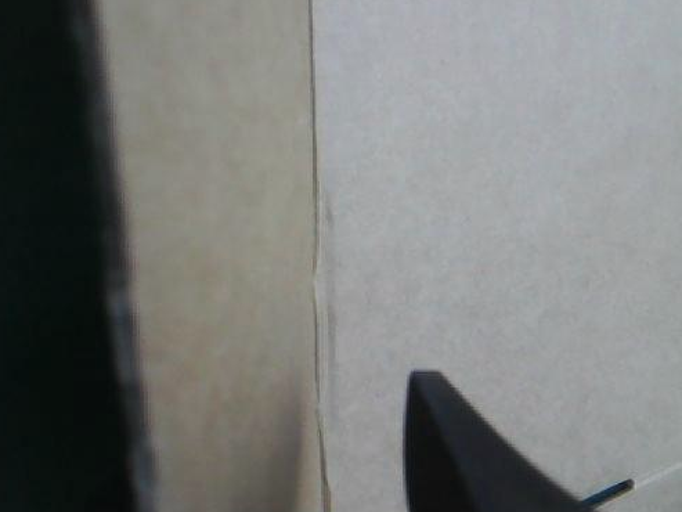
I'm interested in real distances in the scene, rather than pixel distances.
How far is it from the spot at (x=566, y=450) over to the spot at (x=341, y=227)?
11.1 centimetres

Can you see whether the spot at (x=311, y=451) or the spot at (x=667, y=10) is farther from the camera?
the spot at (x=667, y=10)

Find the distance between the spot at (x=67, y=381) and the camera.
12.6 centimetres

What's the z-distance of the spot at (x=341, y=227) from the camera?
15.6 centimetres

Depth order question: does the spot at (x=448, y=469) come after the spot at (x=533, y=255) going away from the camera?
nope

